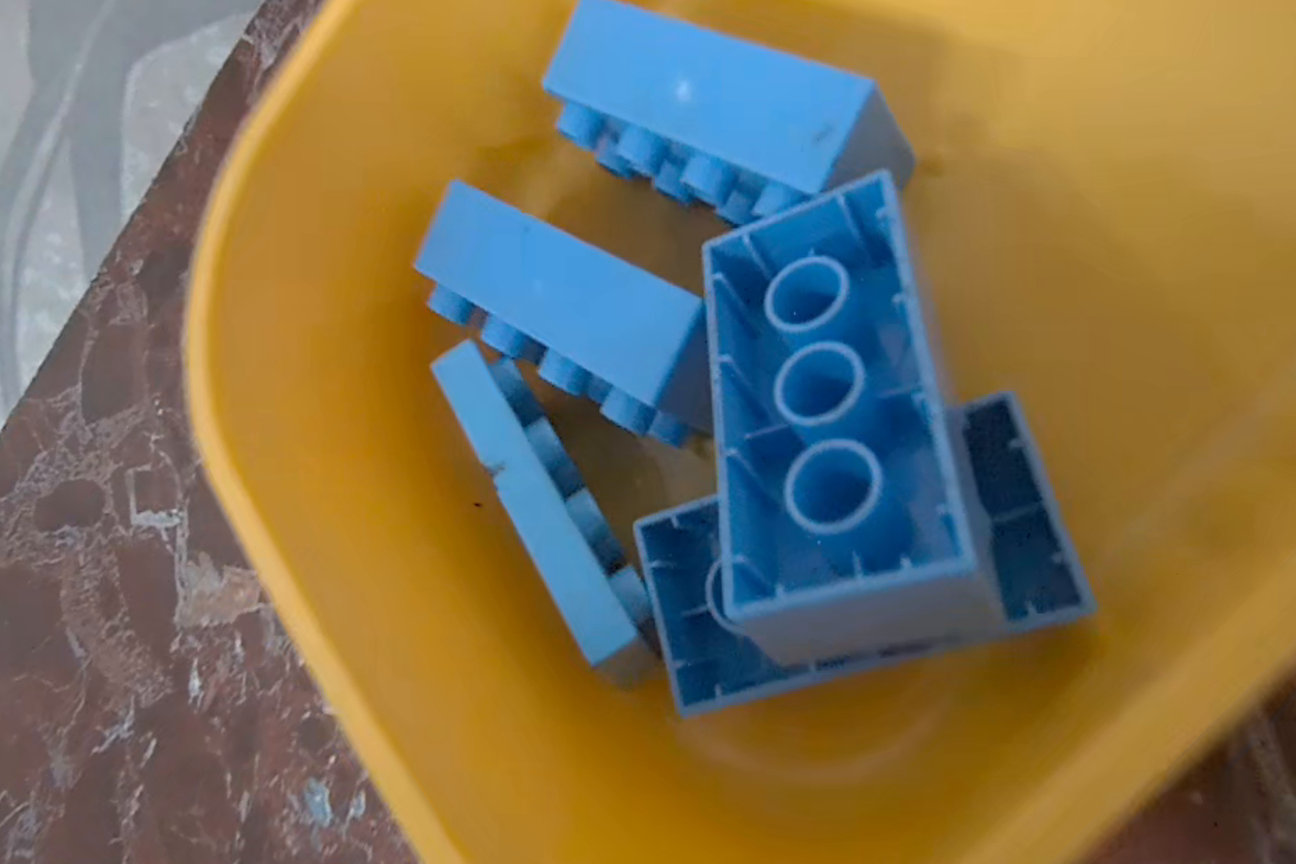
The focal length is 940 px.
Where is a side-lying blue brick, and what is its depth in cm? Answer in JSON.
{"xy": [555, 515], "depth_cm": 16.7}
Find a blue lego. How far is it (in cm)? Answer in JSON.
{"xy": [750, 127], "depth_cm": 16.3}
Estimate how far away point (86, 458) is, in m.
0.312
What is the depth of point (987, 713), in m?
0.148
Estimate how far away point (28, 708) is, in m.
0.299
